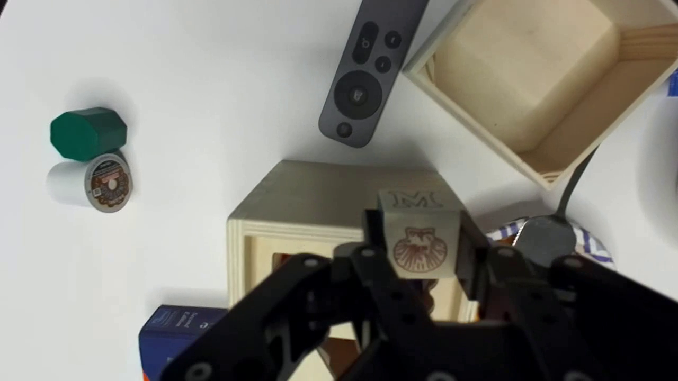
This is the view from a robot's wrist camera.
Q: Range to the block near 421,245 (mm)?
A: 153
Q: Which one's further back, pixel 292,220 or pixel 631,181?
A: pixel 631,181
Q: What is the Euclidean distance between pixel 541,176 and the block near 421,245 (mm)?
A: 167
Q: What's the camera depth reading for pixel 351,47 (mm)?
A: 306
Q: Along the viewing direction, how far away is pixel 152,66 (mm)?
A: 321
Q: So how far is pixel 351,47 from pixel 152,66 (mm)?
A: 165
Q: the camera and pixel 541,176 more than 200 mm apart?
A: yes
